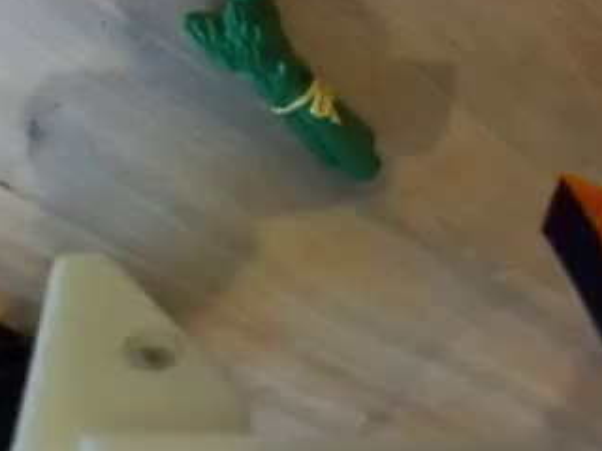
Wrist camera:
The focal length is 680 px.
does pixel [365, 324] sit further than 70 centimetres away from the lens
Nope.
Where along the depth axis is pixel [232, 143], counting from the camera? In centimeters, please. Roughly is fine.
About 30 centimetres.
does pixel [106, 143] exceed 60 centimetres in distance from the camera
Nope.
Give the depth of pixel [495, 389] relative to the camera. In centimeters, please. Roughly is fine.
About 40 centimetres.
